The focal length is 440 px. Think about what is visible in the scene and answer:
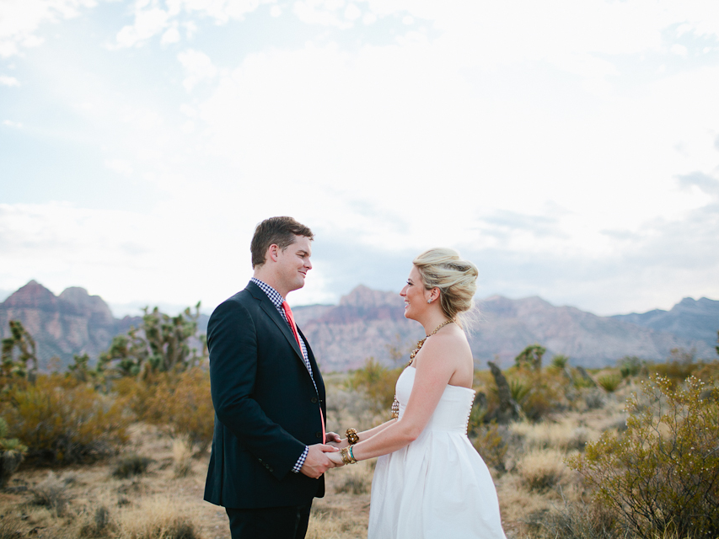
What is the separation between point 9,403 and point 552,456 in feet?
30.6

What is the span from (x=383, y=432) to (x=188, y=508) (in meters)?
4.51

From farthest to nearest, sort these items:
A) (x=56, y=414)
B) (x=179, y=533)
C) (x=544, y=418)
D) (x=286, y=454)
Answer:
(x=544, y=418), (x=56, y=414), (x=179, y=533), (x=286, y=454)

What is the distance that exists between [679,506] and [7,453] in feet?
24.8

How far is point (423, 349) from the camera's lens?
270 cm

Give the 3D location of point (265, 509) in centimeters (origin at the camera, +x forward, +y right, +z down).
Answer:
(242, -52, 133)

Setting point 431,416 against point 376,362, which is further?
point 376,362

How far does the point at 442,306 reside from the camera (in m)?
2.91

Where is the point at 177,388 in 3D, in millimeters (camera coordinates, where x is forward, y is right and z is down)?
(9679, -4027, 2648)

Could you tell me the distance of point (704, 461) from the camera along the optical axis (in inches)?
145

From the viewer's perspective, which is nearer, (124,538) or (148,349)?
(124,538)

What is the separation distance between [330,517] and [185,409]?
16.6ft

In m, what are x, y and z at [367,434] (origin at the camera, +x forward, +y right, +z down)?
(3.13, 0.05, 1.18)

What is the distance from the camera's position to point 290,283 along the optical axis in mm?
2872

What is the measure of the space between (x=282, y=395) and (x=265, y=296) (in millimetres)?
611

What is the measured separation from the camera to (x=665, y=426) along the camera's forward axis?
6.53 m

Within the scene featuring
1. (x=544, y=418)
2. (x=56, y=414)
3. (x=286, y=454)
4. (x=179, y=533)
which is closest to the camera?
(x=286, y=454)

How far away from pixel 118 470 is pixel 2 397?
9.88ft

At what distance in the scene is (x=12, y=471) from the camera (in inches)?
228

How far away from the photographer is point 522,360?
22085mm

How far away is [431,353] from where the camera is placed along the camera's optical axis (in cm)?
263

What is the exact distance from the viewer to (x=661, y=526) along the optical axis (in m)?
3.88

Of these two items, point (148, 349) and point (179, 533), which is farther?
point (148, 349)
